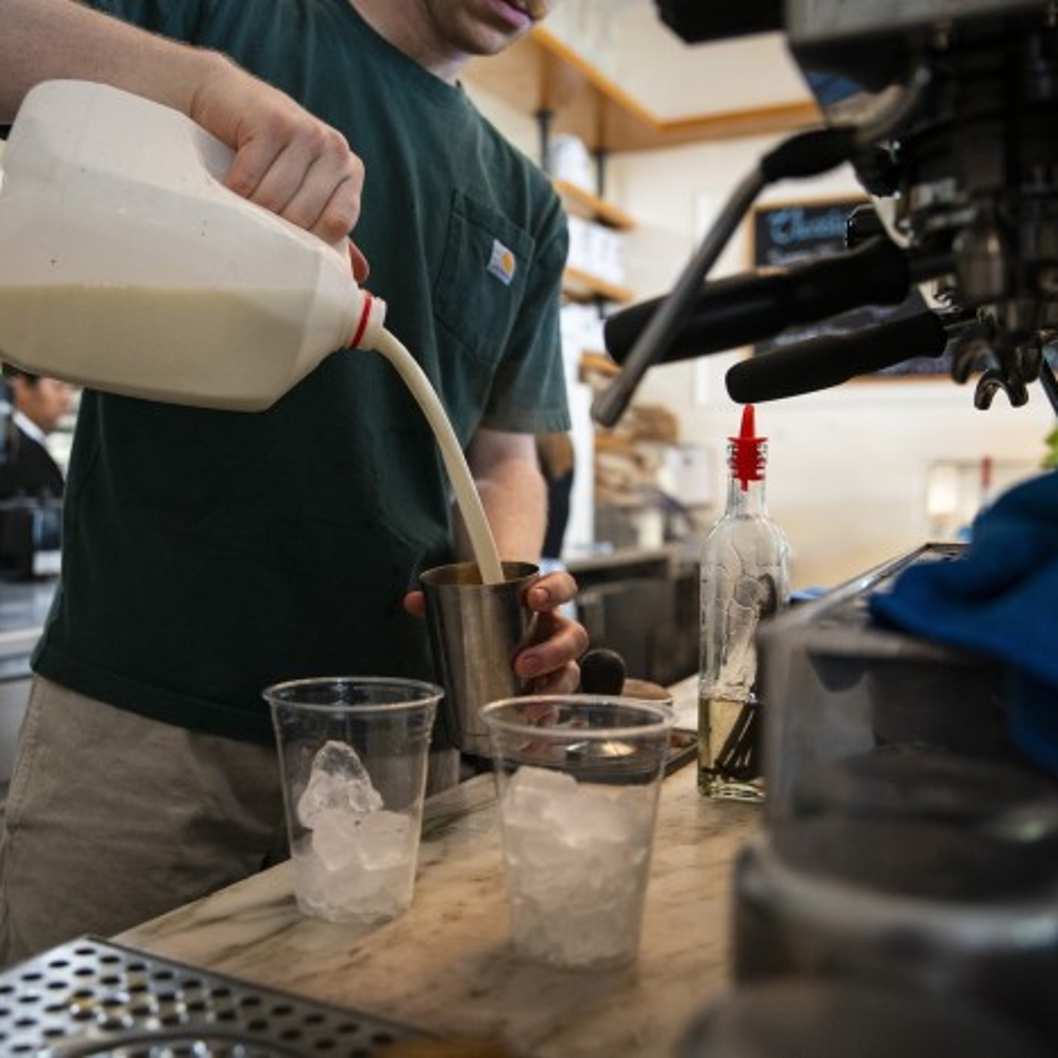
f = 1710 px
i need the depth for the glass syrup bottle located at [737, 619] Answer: 51.0 inches
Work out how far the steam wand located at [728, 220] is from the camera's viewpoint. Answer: 35.6 inches
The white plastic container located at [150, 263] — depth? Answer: 43.4 inches
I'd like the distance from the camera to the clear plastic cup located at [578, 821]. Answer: 37.9 inches
